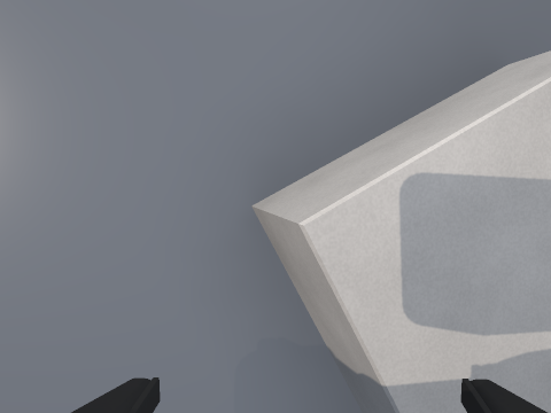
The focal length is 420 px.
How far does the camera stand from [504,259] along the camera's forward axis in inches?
4.22

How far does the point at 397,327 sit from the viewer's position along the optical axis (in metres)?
0.101

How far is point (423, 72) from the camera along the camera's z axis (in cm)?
16.1

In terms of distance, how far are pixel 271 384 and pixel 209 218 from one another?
0.066 m

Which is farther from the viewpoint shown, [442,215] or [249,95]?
[249,95]

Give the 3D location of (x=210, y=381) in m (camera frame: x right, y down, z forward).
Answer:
(-0.023, 0.062, 0.150)

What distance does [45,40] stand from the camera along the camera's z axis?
0.131 meters

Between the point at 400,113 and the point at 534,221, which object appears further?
the point at 400,113

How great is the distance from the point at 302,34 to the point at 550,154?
90mm

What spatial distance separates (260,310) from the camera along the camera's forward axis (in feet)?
0.500

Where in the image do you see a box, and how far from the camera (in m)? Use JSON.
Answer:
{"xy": [503, 239], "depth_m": 0.107}

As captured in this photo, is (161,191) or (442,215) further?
(161,191)

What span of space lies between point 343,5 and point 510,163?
0.086m

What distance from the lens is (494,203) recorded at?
105 millimetres

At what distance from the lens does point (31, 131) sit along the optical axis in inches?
5.19

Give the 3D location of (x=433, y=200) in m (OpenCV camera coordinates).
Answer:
(0.039, -0.002, 0.101)

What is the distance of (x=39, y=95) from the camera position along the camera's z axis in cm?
13.2

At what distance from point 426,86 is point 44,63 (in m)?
0.132
